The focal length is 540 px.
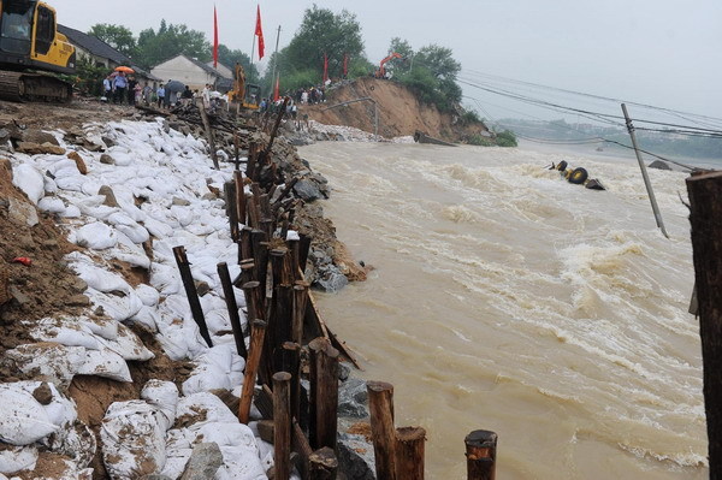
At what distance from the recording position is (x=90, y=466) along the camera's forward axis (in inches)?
95.9

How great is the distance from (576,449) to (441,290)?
11.0 ft

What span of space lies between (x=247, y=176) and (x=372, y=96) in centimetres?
3374

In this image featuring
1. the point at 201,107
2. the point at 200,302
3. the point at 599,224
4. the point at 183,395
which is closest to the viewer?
the point at 183,395

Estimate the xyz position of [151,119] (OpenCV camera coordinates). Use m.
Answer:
(-3.72, -2.13, 9.55)

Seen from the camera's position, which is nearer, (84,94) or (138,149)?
(138,149)

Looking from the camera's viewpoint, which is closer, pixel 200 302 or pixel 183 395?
pixel 183 395

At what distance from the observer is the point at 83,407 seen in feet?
8.75

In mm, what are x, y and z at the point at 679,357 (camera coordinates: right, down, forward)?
(3631, 1345, 6141)

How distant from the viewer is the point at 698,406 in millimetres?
4984

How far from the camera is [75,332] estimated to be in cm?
294

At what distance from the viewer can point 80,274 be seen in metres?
3.57

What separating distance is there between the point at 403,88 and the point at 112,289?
43.0 metres

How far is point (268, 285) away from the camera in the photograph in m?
3.69

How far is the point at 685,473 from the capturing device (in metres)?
3.94

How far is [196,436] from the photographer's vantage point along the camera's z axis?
114 inches

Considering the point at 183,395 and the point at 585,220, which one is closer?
the point at 183,395

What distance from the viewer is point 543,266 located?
9102 mm

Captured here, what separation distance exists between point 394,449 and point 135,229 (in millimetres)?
3389

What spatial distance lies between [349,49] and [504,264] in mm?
42548

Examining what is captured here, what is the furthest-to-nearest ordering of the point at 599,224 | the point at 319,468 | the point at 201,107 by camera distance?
the point at 599,224
the point at 201,107
the point at 319,468

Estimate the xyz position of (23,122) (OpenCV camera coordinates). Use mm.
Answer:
(-4103, -1433, 6543)

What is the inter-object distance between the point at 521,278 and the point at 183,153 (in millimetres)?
5673
